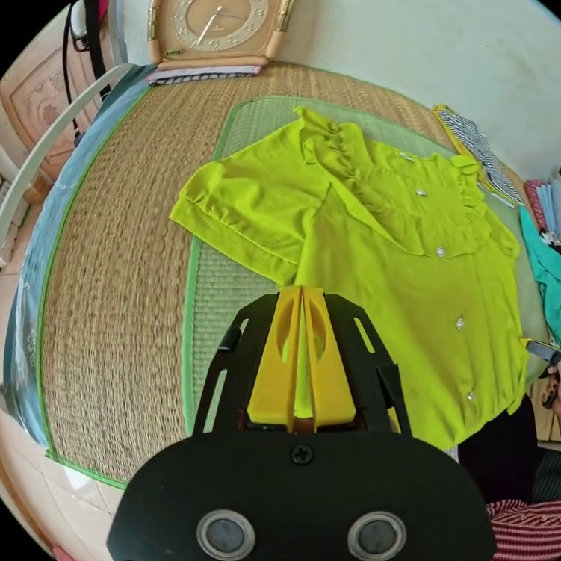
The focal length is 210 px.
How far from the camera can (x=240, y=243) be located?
283 mm

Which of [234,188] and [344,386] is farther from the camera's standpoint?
[234,188]

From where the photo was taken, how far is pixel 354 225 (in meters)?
0.31

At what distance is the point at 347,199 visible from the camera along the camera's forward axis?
311 mm

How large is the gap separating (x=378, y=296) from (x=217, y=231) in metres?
0.25

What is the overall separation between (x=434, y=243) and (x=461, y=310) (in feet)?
0.47

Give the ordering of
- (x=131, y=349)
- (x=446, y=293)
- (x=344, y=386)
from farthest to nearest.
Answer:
(x=446, y=293)
(x=131, y=349)
(x=344, y=386)

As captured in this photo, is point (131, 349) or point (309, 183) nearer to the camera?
point (131, 349)

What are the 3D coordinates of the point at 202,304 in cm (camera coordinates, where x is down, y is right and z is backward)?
(2.9, -10.0, -25.8)

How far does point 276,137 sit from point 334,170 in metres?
0.13

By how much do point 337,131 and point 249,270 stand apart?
0.33 meters

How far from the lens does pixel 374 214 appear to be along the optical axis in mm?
330

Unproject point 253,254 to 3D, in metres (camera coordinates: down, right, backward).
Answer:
(-0.036, -0.036, -0.281)

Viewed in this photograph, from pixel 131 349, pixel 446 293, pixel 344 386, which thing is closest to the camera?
pixel 344 386

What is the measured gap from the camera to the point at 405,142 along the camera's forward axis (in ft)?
1.41

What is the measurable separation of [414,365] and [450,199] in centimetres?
41.4

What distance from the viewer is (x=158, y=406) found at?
209 millimetres

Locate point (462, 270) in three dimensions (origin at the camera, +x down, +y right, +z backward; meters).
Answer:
(-0.028, 0.382, -0.335)

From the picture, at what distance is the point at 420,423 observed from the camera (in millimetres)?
235

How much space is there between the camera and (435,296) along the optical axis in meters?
0.31

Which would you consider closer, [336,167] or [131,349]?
[131,349]

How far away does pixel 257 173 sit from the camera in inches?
12.68

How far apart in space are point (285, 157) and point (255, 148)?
5.8 cm
